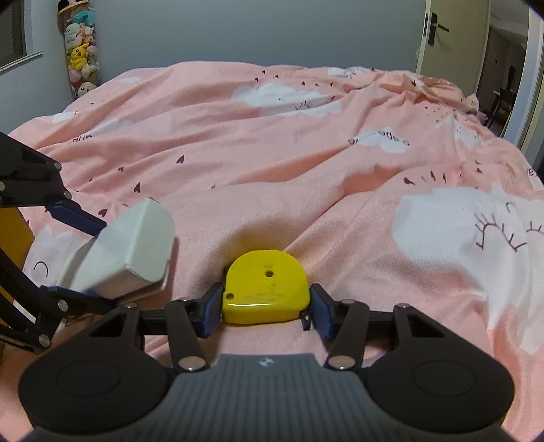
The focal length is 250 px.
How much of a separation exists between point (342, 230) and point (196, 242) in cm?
9.3

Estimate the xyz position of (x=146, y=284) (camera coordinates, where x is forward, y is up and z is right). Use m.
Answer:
(0.117, -0.028, -0.063)

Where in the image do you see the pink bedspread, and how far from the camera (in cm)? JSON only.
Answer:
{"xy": [306, 170], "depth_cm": 30.3}

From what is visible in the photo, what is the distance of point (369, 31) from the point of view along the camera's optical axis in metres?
1.220

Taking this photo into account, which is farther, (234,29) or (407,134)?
(234,29)

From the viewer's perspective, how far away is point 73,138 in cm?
37.1

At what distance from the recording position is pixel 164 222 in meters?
0.155

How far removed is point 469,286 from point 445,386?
72mm

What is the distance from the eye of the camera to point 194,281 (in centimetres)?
14.5

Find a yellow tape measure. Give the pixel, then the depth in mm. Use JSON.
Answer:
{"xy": [267, 289], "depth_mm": 122}

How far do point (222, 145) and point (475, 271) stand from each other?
1.039 ft

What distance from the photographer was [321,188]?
0.614 feet

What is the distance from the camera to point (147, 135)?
0.322 m

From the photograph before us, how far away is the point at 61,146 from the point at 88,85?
1.674 metres

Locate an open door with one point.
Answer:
(439, 34)

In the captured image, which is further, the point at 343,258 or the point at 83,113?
the point at 83,113

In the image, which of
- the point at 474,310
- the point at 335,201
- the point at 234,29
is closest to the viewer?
the point at 474,310

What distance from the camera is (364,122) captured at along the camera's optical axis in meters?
0.441

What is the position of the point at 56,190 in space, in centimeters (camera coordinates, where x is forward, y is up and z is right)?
(15.3, 3.1, -17.5)

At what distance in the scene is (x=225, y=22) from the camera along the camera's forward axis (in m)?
1.257
